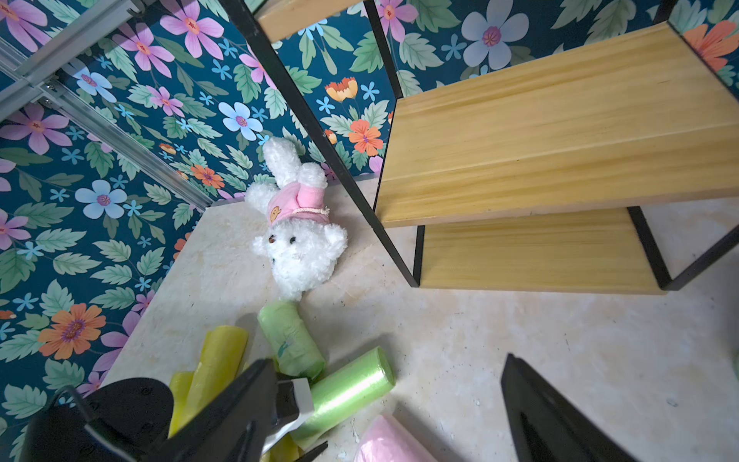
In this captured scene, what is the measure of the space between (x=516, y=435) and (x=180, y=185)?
92.2 cm

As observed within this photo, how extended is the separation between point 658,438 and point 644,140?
0.250 m

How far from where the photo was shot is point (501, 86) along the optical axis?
29.5 cm

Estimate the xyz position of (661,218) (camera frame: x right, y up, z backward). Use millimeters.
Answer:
(354, 7, -326)

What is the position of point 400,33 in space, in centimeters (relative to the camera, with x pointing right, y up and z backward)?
(2.8, 26.4, -38.2)

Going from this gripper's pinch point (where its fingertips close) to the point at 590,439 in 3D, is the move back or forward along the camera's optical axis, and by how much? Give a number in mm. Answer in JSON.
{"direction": "back", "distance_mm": 41}

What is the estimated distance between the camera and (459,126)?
0.288 metres

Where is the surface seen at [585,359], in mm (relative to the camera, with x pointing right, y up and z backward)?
(222, -137, -282)

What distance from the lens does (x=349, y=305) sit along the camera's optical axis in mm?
424

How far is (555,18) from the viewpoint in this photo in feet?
1.111

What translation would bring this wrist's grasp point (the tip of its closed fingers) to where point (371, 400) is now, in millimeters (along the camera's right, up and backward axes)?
(-17, -146, -215)

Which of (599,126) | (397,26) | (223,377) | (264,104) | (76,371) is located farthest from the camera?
(76,371)

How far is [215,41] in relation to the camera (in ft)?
1.417

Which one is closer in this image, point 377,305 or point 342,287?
point 377,305

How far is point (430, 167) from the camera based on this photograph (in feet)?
0.893

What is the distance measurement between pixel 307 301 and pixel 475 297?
0.281 m

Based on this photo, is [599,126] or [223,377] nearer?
[599,126]

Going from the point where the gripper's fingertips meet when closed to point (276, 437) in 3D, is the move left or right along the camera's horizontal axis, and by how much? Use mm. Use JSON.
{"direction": "left", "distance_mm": 104}

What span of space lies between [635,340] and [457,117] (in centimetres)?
29.4

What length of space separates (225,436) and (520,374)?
3.23 inches

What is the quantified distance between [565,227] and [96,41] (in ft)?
2.701

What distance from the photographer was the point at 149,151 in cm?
67.2

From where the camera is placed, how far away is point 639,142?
203mm

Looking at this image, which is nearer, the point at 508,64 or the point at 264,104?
the point at 508,64

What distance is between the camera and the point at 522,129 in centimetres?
25.2

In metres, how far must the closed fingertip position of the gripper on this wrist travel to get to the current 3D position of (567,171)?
0.210

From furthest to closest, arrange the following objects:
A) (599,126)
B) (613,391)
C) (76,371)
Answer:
(76,371), (613,391), (599,126)
